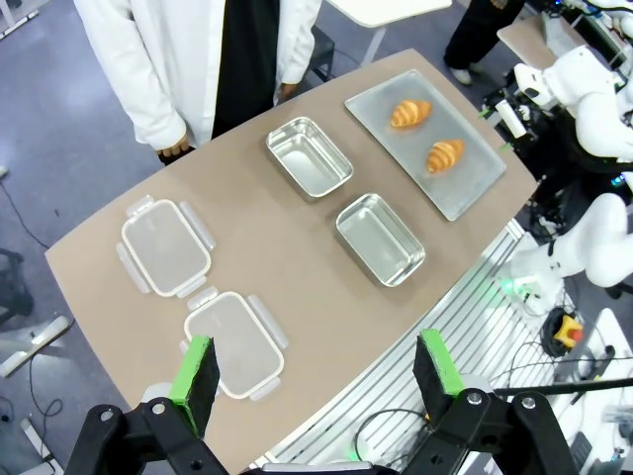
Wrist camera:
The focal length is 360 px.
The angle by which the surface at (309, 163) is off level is 1°.
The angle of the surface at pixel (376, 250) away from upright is 89°.
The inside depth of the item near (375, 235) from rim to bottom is 2.0 in.
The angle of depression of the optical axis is 68°.
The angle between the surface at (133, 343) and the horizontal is 0°.
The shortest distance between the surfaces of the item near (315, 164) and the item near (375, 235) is 2.1 in.
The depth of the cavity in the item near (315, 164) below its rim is 1.9 in.
